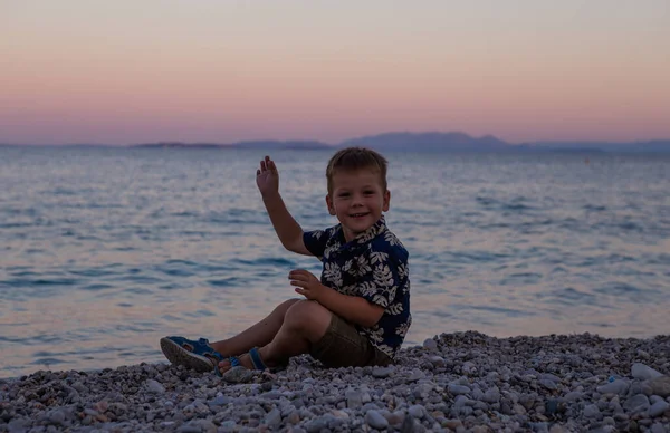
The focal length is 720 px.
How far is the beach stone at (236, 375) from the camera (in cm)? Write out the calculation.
Edge pixels: (222, 375), (254, 373)
Actual size ≈ 19.0 cm
Apparent size = √((254 − 222)² + (375 − 373)²) = 32 px
Depth = focal length × actual size ÷ apparent size = 720 × 19.0 ÷ 32 = 427.5 cm
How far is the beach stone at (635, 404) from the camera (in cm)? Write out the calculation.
Edge pixels: (623, 407), (648, 399)
Actual size ≈ 12.3 cm
Apparent size = √((648 − 623)² + (407 − 399)²) = 26 px
Depth = focal length × actual size ÷ apparent size = 720 × 12.3 ÷ 26 = 340.6 cm
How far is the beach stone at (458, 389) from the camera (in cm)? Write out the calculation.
Edge pixels: (447, 387), (470, 392)
Actual size ≈ 11.6 cm
Apparent size = √((470 − 447)² + (392 − 387)²) = 24 px
Depth = focal length × actual size ÷ apparent size = 720 × 11.6 ÷ 24 = 348.0 cm
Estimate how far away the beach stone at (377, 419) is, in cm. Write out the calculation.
Edge pixels: (367, 410), (385, 428)
Actual size ≈ 10.6 cm
Apparent size = √((385 − 367)² + (428 − 410)²) = 25 px
Depth = focal length × actual size ÷ apparent size = 720 × 10.6 ÷ 25 = 305.3 cm
